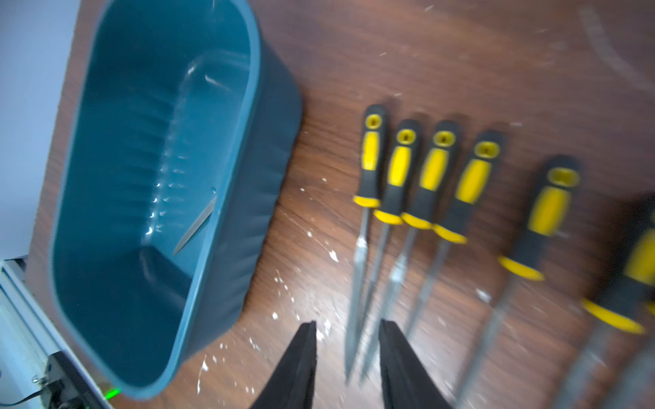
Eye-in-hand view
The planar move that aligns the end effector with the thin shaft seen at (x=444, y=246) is 2.5 inches right and 0.0 inches up.
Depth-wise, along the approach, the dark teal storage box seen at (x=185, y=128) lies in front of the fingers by 7.0 inches.
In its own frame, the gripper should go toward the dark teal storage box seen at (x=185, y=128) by 6.3 inches left and 2.0 inches up.
